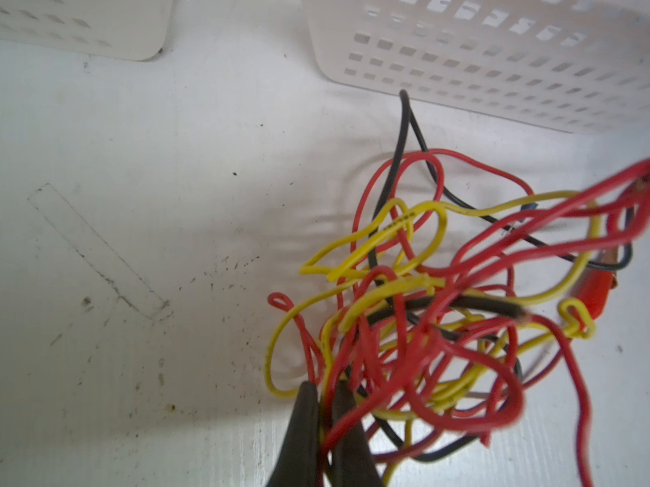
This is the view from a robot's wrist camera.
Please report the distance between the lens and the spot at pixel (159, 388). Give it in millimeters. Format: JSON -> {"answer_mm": 131}
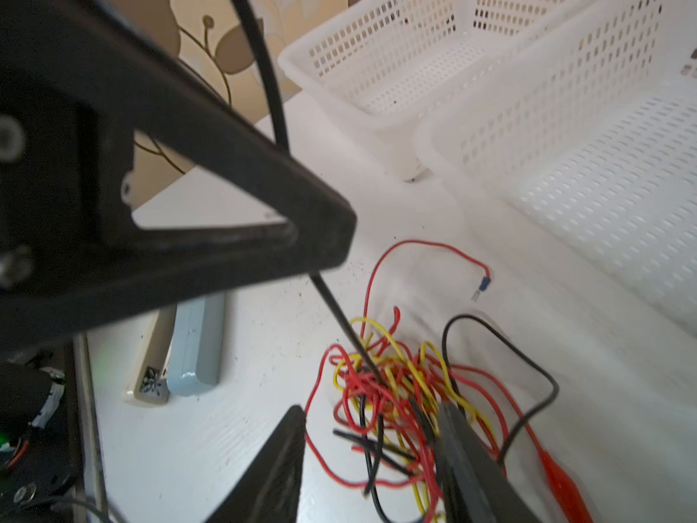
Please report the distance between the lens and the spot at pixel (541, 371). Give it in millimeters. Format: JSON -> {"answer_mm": 203}
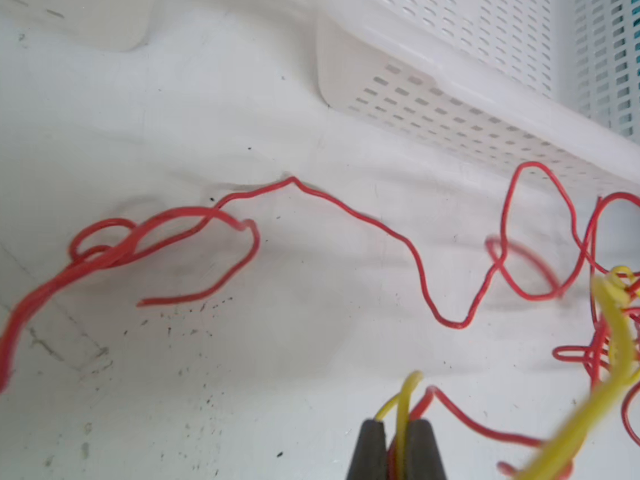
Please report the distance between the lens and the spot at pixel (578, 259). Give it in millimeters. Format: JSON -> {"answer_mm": 247}
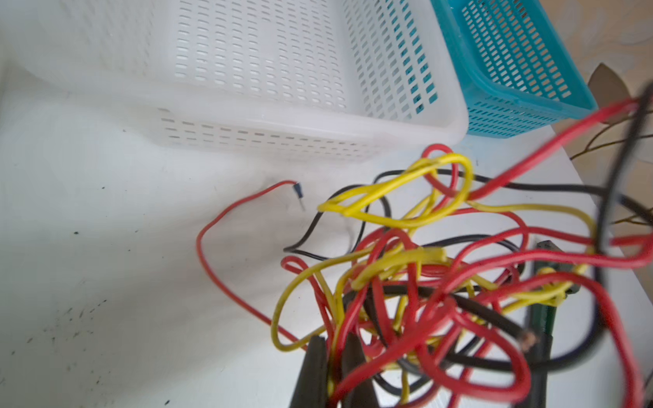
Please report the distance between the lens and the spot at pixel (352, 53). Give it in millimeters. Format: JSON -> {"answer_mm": 313}
